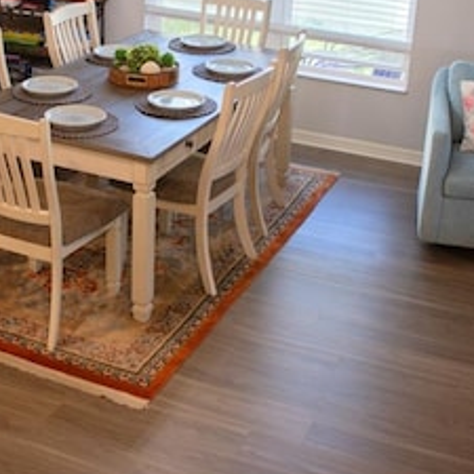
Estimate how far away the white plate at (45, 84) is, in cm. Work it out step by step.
Endpoints: (18, 86), (78, 86)
Physical size ≈ 28.5 cm
Apparent size = 78 − 18 = 60 px
Focal length ≈ 870 px
Distance = focal length × physical size ÷ apparent size = 870 × 28.5 ÷ 60 = 413.2 cm
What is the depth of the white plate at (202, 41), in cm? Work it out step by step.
Endpoints: (179, 41), (227, 42)
Physical size ≈ 27.5 cm
Apparent size = √((227 − 179)² + (42 − 41)²) = 48 px
Distance = focal length × physical size ÷ apparent size = 870 × 27.5 ÷ 48 = 498.4 cm
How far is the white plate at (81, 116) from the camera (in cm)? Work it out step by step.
Endpoints: (44, 117), (109, 117)
Physical size ≈ 28.6 cm
Apparent size = 109 − 44 = 65 px
Distance = focal length × physical size ÷ apparent size = 870 × 28.6 ÷ 65 = 382.8 cm
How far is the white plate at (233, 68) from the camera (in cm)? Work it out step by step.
Endpoints: (203, 64), (256, 70)
Physical size ≈ 28.1 cm
Apparent size = √((256 − 203)² + (70 − 64)²) = 53 px
Distance = focal length × physical size ÷ apparent size = 870 × 28.1 ÷ 53 = 461.3 cm
